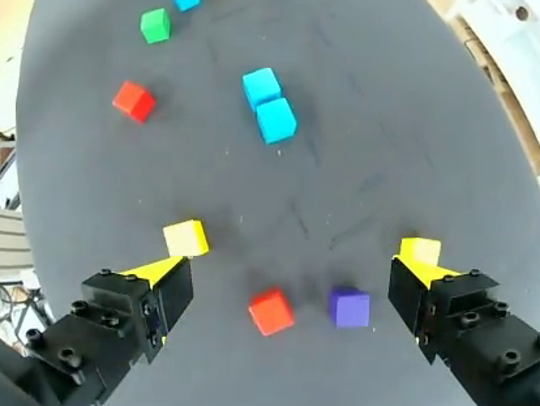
<question>Before I do anything, I need to know how wide the blue cube located at (275, 119) is.</question>
<answer>32 millimetres.</answer>
<question>Now determine: the yellow cube located at (185, 240) or the blue cube located at (275, 119), which is farther from the camera?</question>
<answer>The blue cube.</answer>
